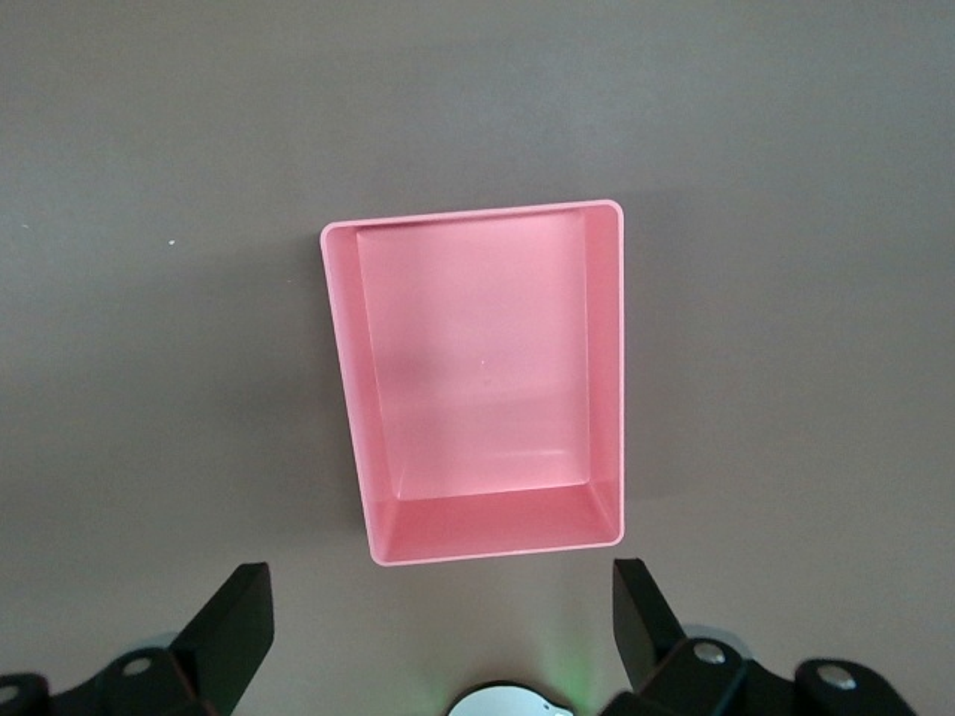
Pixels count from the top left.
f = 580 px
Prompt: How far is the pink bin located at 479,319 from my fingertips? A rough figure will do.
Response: about 42 cm

